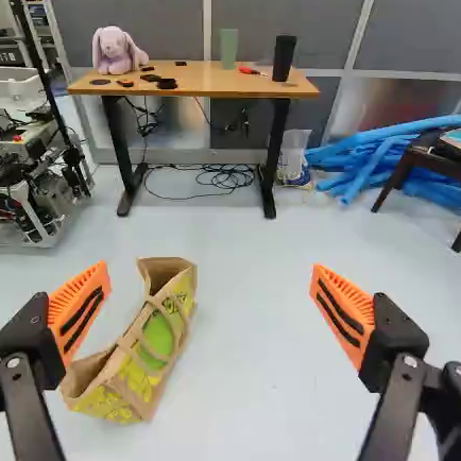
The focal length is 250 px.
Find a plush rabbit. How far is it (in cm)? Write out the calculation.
Position in the image: (118, 56)
Edges: (92, 50), (141, 50)
Size in pixels = 141 − 92 = 49 px
Physical size ≈ 20.7 cm
Distance = focal length × physical size / size in pixels = 250 × 20.7 / 49 = 105.6 cm
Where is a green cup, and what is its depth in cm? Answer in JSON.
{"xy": [228, 35], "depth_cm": 116.6}
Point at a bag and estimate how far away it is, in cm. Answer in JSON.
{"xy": [116, 386], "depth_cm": 61.4}
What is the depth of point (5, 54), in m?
2.876
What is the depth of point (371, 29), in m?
1.276
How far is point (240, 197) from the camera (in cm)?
153.4
